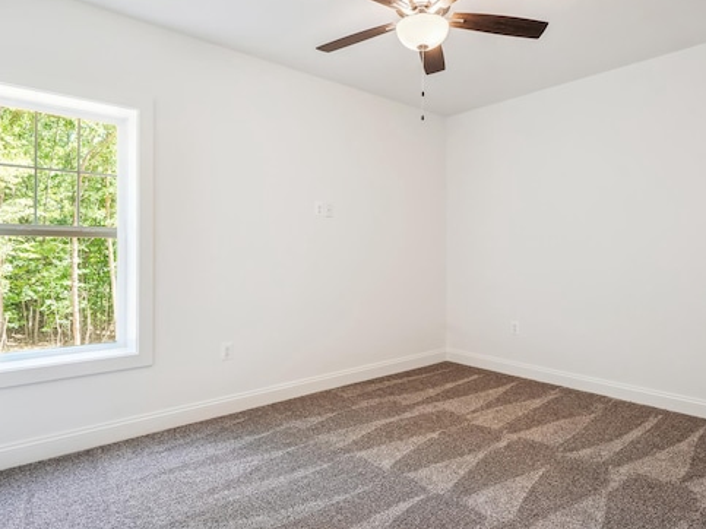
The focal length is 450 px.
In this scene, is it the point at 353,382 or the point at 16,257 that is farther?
the point at 353,382

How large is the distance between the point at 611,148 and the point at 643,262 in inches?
37.1

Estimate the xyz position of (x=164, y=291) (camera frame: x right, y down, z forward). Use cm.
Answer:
(-123, 18, 306)

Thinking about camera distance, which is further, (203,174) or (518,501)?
(203,174)

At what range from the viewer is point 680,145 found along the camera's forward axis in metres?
3.08

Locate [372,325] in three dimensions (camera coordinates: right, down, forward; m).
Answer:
(0.19, 0.56, 4.16)

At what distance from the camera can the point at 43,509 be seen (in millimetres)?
2143

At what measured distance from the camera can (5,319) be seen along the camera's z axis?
108 inches

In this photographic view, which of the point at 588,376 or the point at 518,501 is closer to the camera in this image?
the point at 518,501

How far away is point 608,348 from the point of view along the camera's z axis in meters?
3.49

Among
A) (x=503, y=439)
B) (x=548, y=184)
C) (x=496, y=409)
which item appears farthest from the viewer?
(x=548, y=184)

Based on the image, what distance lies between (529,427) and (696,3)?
9.03ft

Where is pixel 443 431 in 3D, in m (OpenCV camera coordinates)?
(0.59, 1.08, 2.87)

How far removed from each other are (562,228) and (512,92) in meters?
1.31

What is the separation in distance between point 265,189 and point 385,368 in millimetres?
1978

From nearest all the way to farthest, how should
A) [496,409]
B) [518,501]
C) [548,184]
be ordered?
[518,501] → [496,409] → [548,184]

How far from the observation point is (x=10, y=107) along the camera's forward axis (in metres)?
2.73

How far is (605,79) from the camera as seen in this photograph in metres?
3.47

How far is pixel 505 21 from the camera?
2096 mm

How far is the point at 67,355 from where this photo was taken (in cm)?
287

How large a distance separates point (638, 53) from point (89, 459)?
4.44 metres

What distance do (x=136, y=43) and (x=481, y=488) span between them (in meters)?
3.28

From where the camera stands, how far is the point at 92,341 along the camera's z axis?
9.89 ft
